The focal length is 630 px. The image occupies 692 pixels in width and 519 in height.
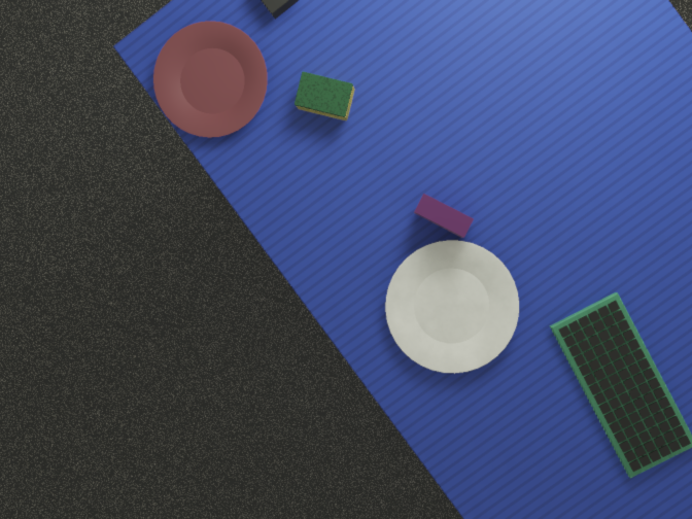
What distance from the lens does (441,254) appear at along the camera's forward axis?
1.093m

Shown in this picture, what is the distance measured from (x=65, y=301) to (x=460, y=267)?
1.485m

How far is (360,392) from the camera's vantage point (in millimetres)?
1993

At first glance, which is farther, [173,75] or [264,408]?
[264,408]

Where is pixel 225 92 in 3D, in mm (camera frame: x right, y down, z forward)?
(-214, -298, 1133)

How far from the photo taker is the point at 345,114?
107.9 cm

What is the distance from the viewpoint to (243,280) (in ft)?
6.631

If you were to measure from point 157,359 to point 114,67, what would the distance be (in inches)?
37.00

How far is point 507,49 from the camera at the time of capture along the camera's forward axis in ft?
3.551

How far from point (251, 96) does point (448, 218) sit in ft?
1.345

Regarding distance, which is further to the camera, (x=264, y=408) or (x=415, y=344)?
(x=264, y=408)

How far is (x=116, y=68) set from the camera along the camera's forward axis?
2.042 m

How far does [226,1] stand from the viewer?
3.714ft

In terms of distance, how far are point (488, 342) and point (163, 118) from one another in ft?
4.549

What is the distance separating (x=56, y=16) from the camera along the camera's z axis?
205.7 cm

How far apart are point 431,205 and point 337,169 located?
0.618ft

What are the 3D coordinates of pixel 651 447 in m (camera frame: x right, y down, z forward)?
(0.532, 0.328, 1.061)

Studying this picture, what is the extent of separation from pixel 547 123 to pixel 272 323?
3.907 feet

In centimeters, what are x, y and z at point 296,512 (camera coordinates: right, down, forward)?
(-15.9, 81.1, 202.8)

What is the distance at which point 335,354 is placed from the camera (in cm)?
199.8
